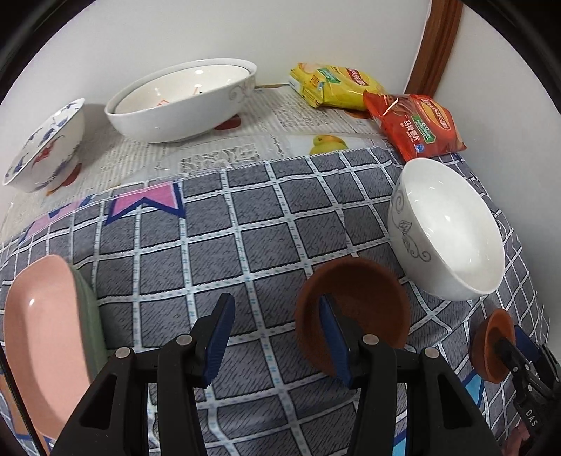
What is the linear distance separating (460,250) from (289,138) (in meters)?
0.21

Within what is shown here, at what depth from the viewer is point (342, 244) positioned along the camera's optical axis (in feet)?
0.53

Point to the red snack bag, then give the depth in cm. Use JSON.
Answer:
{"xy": [417, 126], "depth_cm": 19.8}

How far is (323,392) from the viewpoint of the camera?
105 millimetres

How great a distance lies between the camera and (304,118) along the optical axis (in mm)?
253

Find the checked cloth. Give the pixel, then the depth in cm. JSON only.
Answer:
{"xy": [245, 225], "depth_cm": 16.4}

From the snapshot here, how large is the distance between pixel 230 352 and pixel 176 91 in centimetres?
35.0

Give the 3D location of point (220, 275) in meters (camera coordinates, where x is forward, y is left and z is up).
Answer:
(0.145, 0.039, -0.022)

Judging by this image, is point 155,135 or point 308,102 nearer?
point 155,135

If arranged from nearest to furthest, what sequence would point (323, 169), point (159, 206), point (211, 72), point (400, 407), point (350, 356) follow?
1. point (350, 356)
2. point (400, 407)
3. point (159, 206)
4. point (323, 169)
5. point (211, 72)

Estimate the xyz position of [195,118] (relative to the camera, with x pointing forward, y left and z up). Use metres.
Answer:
(0.172, 0.079, 0.121)

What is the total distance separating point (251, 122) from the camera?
0.24 metres

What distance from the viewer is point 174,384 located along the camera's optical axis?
0.169 ft

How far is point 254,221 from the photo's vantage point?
0.17 m

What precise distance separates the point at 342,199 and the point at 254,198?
0.08 meters

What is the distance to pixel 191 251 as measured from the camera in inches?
5.97

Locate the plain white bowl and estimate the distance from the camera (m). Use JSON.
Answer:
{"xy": [452, 228], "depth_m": 0.154}

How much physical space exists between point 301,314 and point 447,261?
0.16m

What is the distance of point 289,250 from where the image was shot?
0.16 m

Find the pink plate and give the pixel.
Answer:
(42, 330)

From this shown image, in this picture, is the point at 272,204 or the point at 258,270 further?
the point at 272,204
